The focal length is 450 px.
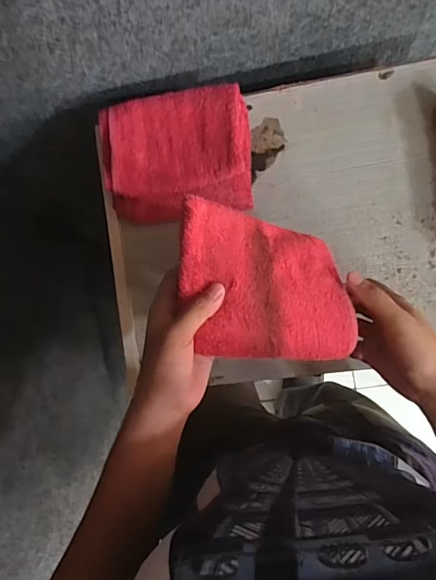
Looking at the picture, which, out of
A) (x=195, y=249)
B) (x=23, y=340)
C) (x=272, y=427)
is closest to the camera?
(x=195, y=249)

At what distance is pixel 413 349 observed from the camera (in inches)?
13.95

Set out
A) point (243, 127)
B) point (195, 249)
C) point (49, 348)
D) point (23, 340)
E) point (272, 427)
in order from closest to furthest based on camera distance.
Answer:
point (195, 249), point (243, 127), point (272, 427), point (23, 340), point (49, 348)

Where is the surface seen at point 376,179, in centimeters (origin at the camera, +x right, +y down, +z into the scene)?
(15.9, -10.8, 47.1)

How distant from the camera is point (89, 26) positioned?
1.342 feet

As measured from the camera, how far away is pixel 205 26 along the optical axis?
0.440 m

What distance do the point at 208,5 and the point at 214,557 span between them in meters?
0.427

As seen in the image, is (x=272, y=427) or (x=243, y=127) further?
(x=272, y=427)

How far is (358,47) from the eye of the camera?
1.698 ft

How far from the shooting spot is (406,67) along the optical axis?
473 millimetres

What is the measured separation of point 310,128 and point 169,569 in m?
0.422

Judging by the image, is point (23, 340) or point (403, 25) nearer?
point (403, 25)

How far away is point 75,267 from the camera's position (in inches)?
35.61

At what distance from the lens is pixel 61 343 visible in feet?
2.726

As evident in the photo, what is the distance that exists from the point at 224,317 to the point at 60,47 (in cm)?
29.2

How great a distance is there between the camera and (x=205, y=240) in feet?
1.164

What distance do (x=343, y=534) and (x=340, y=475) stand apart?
3.43 inches

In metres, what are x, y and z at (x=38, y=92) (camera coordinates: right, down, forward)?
(-0.187, -0.201, 0.488)

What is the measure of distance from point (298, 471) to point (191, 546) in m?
0.126

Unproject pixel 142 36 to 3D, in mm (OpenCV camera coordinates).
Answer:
(-69, -227, 435)

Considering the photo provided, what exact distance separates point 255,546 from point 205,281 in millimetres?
190

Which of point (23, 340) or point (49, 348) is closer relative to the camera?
point (23, 340)

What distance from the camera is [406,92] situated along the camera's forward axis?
1.544ft
